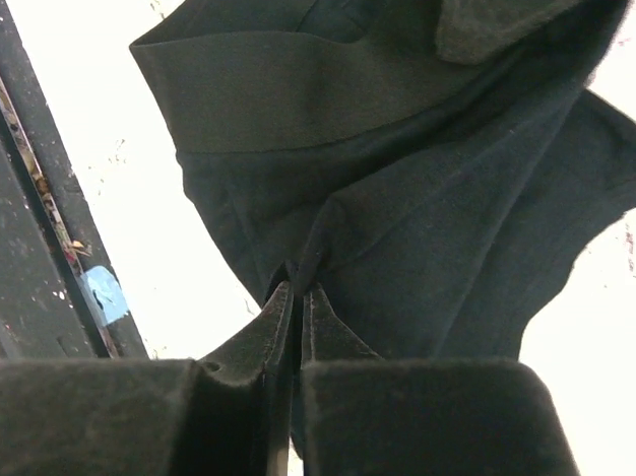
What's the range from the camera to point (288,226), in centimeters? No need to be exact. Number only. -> 16
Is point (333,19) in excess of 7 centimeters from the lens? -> yes
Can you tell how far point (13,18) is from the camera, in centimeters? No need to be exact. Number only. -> 18
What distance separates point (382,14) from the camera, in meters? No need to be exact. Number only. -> 0.15
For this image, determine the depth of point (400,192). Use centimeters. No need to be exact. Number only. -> 14
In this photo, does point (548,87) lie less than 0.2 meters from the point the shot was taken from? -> yes
